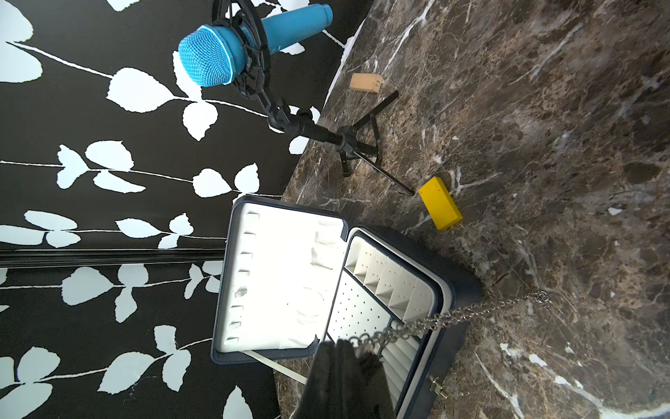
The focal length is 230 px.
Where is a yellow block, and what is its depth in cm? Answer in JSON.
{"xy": [433, 192], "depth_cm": 30.1}
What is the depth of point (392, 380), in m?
0.264
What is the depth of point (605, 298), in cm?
18.9
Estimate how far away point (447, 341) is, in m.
0.245
